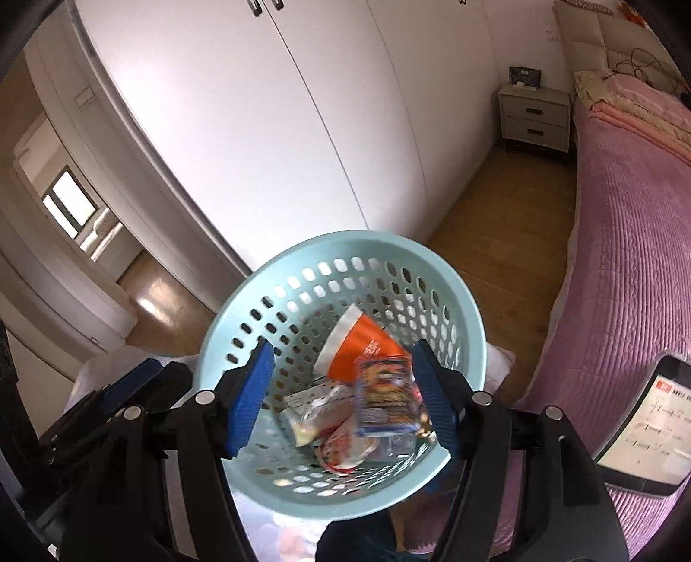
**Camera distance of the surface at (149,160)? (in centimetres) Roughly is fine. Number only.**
35

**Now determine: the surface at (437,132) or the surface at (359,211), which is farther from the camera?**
surface at (437,132)

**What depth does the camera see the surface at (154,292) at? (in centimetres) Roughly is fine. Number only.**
201

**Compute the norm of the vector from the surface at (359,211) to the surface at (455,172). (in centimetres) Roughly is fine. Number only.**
70

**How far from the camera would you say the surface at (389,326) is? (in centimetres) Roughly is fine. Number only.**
34

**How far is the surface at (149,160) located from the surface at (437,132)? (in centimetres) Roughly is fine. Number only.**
100

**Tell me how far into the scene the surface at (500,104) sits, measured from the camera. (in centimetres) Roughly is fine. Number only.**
118

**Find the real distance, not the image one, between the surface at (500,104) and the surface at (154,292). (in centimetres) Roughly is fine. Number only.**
310

